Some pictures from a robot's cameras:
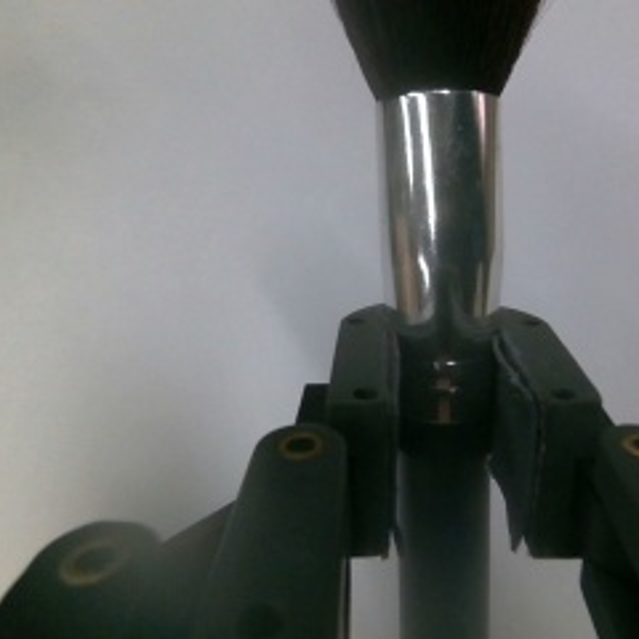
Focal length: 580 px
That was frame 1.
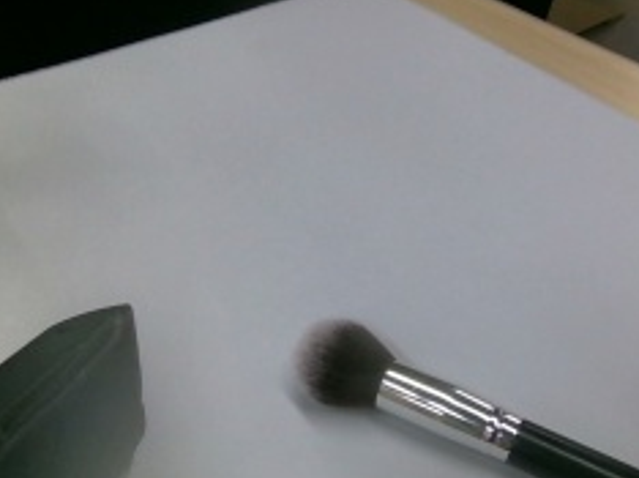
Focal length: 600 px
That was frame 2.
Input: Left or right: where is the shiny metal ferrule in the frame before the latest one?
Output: right
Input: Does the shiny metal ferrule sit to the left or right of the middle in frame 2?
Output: right
